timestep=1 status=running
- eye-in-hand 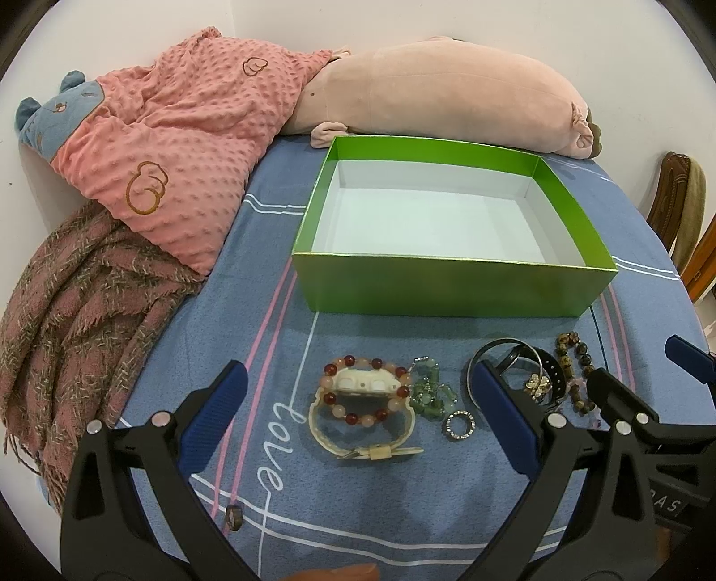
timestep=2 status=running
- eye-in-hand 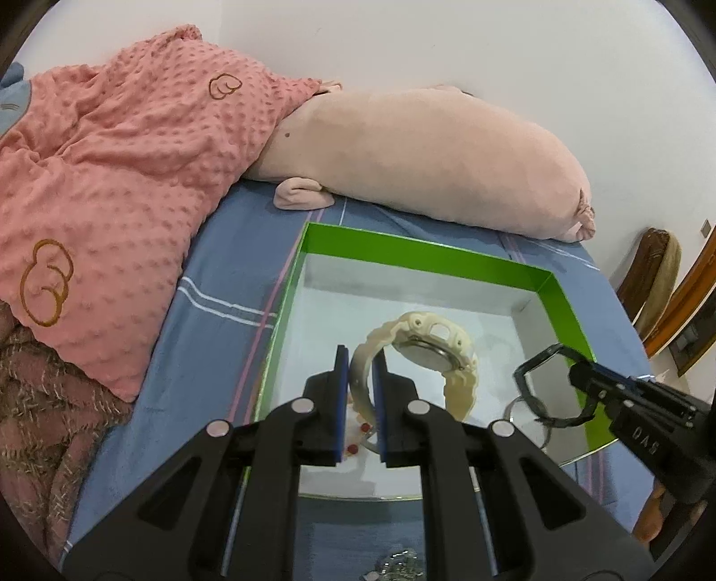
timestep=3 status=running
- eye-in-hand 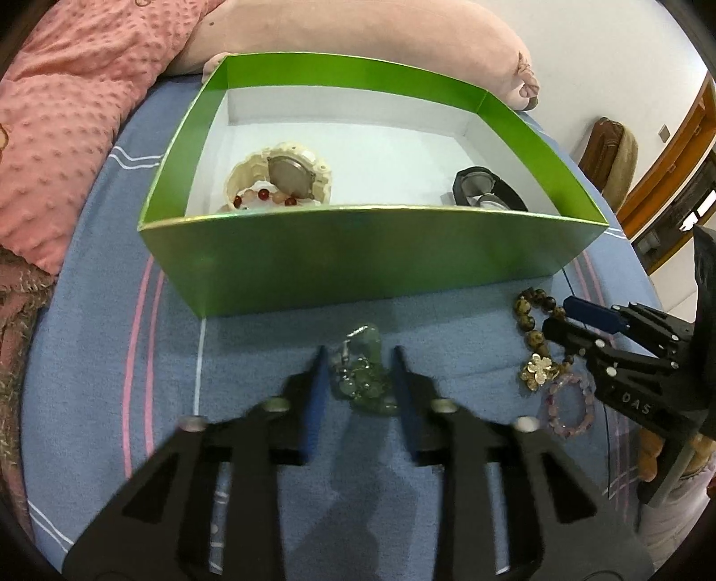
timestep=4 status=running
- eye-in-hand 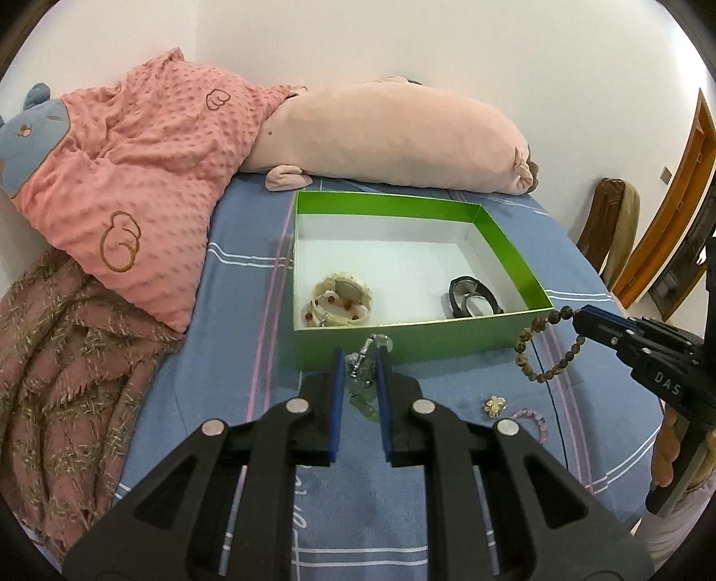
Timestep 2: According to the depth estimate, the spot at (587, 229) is 14.2 inches from the camera.
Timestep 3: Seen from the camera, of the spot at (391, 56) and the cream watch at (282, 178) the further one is the spot at (391, 56).
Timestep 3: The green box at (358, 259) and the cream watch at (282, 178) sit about 3.4 inches from each other.
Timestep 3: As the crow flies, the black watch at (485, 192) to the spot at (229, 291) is 8.2 inches.
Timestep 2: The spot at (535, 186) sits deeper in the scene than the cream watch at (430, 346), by 9.4 inches.
